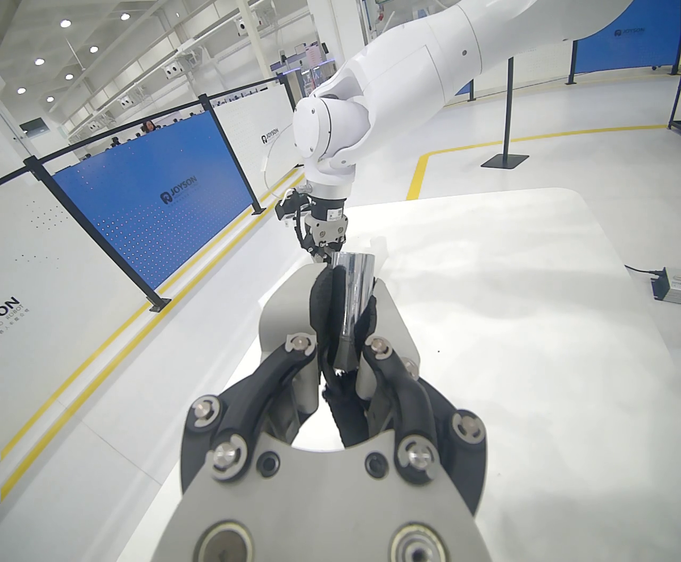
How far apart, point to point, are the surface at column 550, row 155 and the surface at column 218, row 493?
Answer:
291 centimetres
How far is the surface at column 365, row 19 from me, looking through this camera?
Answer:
360 centimetres
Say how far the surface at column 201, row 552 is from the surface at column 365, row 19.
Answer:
545 centimetres
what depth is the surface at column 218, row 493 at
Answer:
5 centimetres
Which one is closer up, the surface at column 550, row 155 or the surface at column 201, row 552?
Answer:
the surface at column 201, row 552
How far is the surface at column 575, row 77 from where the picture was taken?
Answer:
343 centimetres
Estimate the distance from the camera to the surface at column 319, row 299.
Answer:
11 centimetres
